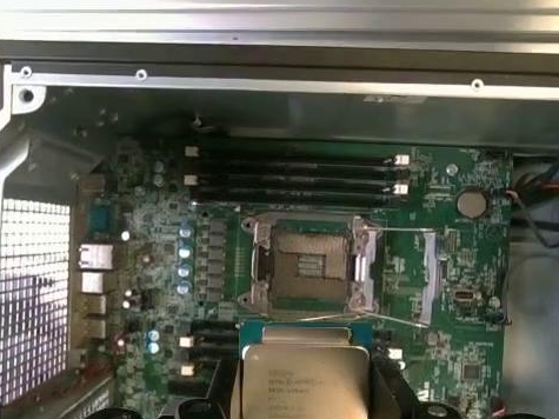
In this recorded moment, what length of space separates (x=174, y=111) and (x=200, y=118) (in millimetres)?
22

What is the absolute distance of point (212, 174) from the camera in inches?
13.58

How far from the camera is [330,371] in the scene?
0.456 ft

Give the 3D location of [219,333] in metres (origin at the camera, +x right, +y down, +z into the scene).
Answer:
(-0.045, 0.093, 0.339)

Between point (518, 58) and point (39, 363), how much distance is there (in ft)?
0.973

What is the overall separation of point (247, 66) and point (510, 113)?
0.134 meters

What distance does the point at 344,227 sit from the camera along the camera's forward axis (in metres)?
0.346

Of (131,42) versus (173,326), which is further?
(173,326)

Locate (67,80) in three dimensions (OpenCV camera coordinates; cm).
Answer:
(-9.1, -5.5, 20.0)

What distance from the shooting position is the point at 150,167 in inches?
13.88

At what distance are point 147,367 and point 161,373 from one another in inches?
0.47

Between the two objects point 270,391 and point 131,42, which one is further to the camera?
point 131,42

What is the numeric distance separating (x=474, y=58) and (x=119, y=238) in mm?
264

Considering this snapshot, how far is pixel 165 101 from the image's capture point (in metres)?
0.268

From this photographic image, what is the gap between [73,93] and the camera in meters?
0.215

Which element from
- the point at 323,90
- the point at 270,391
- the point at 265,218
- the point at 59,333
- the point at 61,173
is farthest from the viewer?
the point at 265,218

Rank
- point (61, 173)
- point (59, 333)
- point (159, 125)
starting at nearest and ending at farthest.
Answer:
point (61, 173), point (59, 333), point (159, 125)

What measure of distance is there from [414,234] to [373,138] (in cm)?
7.8

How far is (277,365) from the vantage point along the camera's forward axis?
139 millimetres

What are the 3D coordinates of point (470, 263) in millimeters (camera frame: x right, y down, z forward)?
(141, 40, 344)

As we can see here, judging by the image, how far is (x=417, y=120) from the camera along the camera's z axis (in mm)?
267

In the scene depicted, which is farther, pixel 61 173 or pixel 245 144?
pixel 245 144

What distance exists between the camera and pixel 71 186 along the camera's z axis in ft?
0.993
